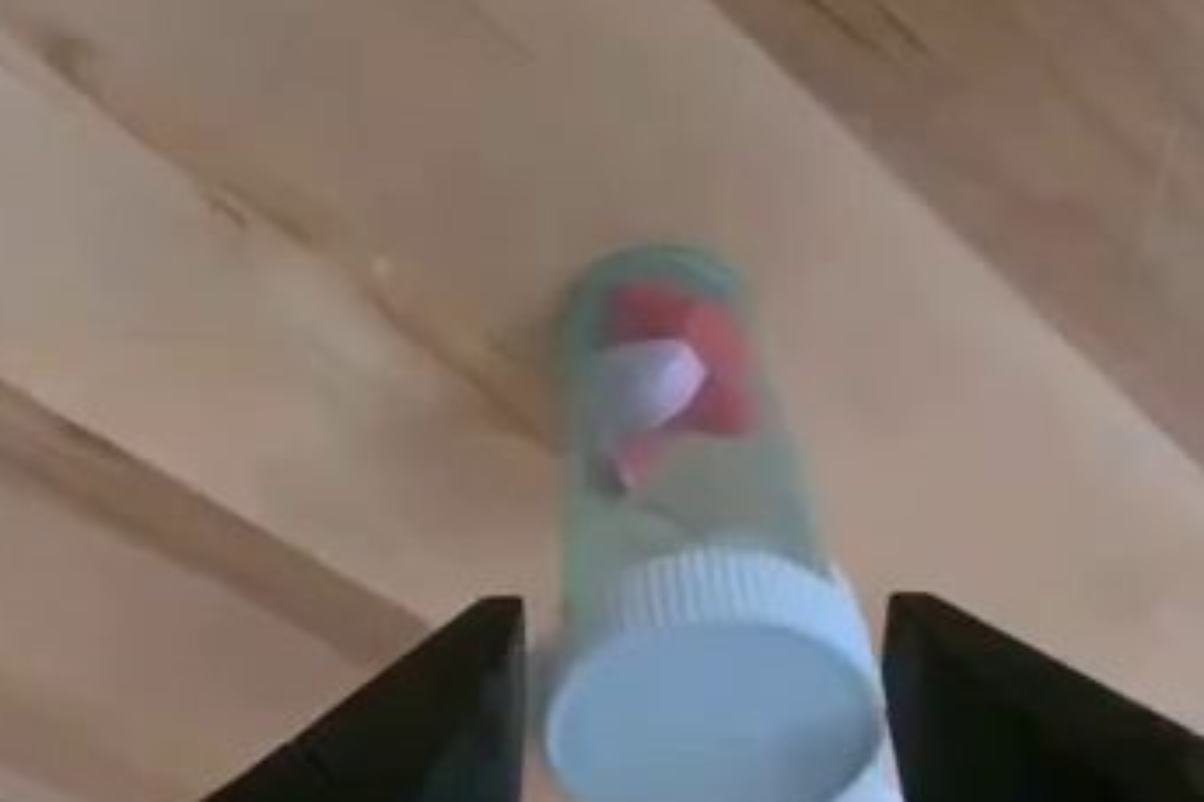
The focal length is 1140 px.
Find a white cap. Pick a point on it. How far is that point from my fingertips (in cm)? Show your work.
Where the fingertips would meet: pixel (728, 634), depth ≈ 10.9 cm
White cap: pixel (712, 712), depth ≈ 8.5 cm
Forward = object depth − fingertip depth = 8.5 − 10.9 = -2.4 cm
Right of the fingertips ≈ -0.4 cm
Down from the fingertips ≈ 0.2 cm
Distance = √(forward² + right² + down²) = √((-2.4)² + (-0.4)² + 0.2²) = 2.4 cm
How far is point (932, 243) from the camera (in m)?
0.124
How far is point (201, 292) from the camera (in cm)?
12.6
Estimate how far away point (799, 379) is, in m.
0.133
